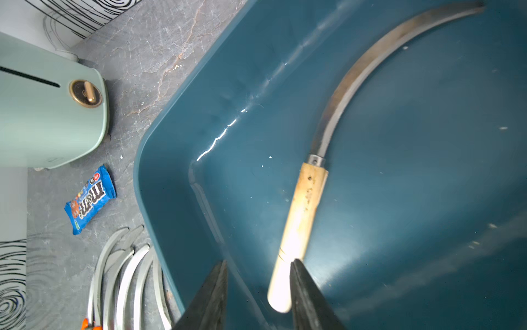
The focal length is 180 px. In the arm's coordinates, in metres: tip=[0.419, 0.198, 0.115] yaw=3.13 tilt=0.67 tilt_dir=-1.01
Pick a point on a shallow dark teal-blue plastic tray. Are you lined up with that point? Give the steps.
Shallow dark teal-blue plastic tray: pixel (427, 171)
Spot straight below the gripper: (292, 234)
Error right in the image ≈ 0.102 m
Error up in the image ≈ 0.051 m
Image right, in the arm's axes = (cos(yaw), sin(yaw)) = (cos(3.13), sin(3.13)) = (-1.000, 0.012)
Image up, in the arm's axes = (-sin(yaw), cos(yaw)) = (-0.012, -1.000)
Move = error right × image right + error up × image up = 0.102 × (-1.000, 0.012) + 0.051 × (-0.012, -1.000) = (-0.103, -0.050) m
Target = tip + move = (0.419, 0.198) + (-0.103, -0.050) = (0.316, 0.148) m
Distance to move = √((-0.103)² + (-0.050)²) = 0.114 m
Lined up (within 0.02 m)? 0.114 ≥ 0.02, so no
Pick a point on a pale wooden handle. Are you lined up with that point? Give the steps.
Pale wooden handle: pixel (302, 217)
Spot straight below the gripper: (292, 234)
Error right in the image ≈ 0.009 m
Error up in the image ≈ 0.014 m
Image right, in the arm's axes = (cos(yaw), sin(yaw)) = (cos(3.13), sin(3.13)) = (-1.000, 0.012)
Image up, in the arm's axes = (-sin(yaw), cos(yaw)) = (-0.012, -1.000)
Move = error right × image right + error up × image up = 0.009 × (-1.000, 0.012) + 0.014 × (-0.012, -1.000) = (-0.009, -0.014) m
Target = tip + move = (0.419, 0.198) + (-0.009, -0.014) = (0.410, 0.184) m
Distance to move = √((-0.009)² + (-0.014)²) = 0.017 m
Lined up (within 0.02 m)? 0.017 < 0.02, so yes
